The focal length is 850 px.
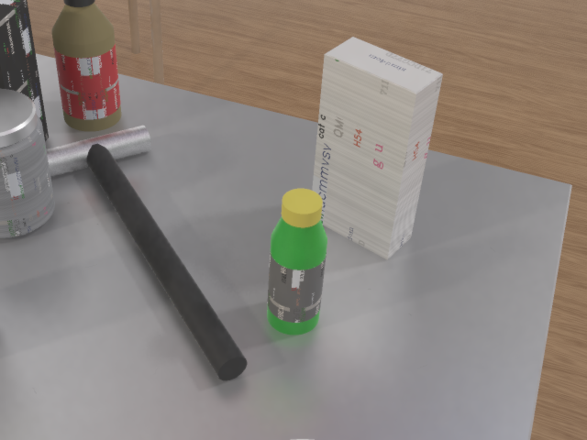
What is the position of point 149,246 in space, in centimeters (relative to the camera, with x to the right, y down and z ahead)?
(-12.3, 2.2, 72.4)

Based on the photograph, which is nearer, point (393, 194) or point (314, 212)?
point (314, 212)

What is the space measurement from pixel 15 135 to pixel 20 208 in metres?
0.072

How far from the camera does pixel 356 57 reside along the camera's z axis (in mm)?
684

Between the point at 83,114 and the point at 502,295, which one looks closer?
the point at 502,295

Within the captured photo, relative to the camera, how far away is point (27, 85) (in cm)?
80.9

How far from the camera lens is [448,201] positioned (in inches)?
32.76

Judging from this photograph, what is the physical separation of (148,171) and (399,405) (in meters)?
0.355

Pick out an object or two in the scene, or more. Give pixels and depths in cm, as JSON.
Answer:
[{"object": "bottle", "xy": [297, 264], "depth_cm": 63.6}, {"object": "hammer", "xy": [151, 239], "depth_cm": 72.8}, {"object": "box", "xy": [372, 143], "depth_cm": 70.2}]

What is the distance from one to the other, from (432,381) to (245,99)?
6.462ft

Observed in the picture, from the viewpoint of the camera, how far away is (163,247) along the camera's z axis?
28.40 inches

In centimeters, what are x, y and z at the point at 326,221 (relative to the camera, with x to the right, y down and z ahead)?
(3.0, 0.1, 78.8)

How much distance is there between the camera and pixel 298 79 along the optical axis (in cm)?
265.6

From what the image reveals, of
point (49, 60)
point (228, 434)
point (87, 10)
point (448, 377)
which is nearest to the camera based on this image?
point (228, 434)

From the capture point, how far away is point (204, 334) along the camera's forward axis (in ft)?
2.142

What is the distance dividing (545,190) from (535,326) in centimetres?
19.5

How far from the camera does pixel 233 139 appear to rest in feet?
2.923

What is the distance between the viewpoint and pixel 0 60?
0.751 meters
